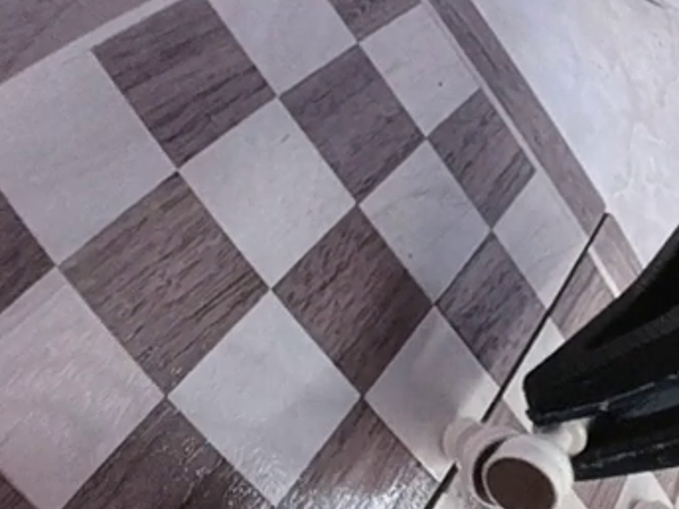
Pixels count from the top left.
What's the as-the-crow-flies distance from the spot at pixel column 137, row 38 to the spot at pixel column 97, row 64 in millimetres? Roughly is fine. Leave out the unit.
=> 11
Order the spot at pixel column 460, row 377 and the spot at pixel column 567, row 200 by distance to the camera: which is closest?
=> spot at pixel column 460, row 377
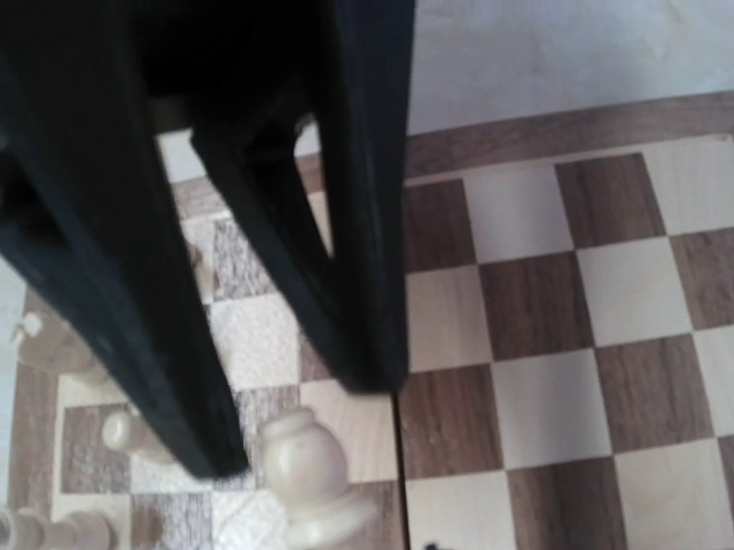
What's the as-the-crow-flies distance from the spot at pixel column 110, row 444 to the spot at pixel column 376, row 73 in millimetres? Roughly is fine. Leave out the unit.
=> 124
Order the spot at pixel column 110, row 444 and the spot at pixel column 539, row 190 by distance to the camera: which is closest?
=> spot at pixel column 110, row 444
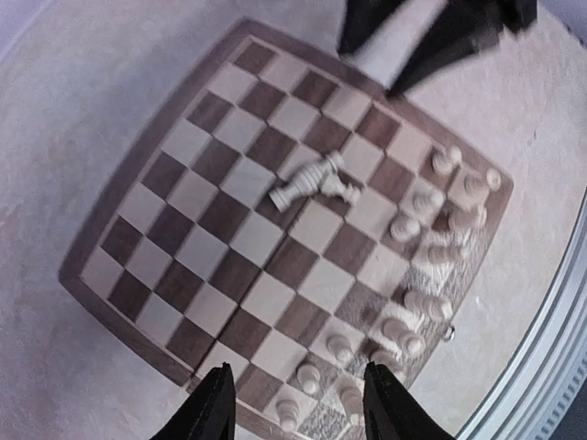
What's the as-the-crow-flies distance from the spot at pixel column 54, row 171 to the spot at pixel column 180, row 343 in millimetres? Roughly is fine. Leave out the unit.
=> 213
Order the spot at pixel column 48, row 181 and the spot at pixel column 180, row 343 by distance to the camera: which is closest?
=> spot at pixel column 180, row 343
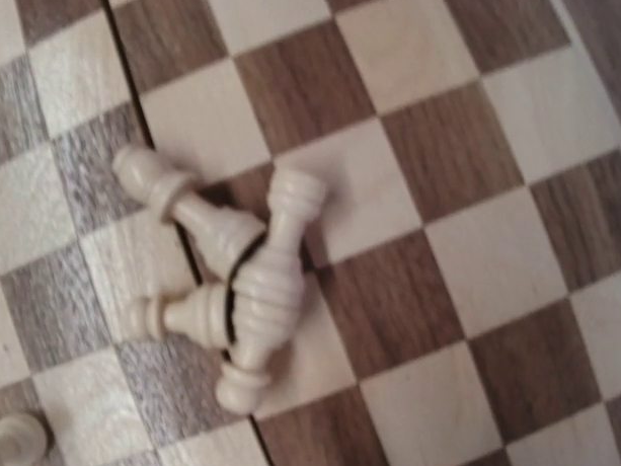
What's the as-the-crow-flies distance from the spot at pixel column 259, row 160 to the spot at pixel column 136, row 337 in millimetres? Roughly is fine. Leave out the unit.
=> 55
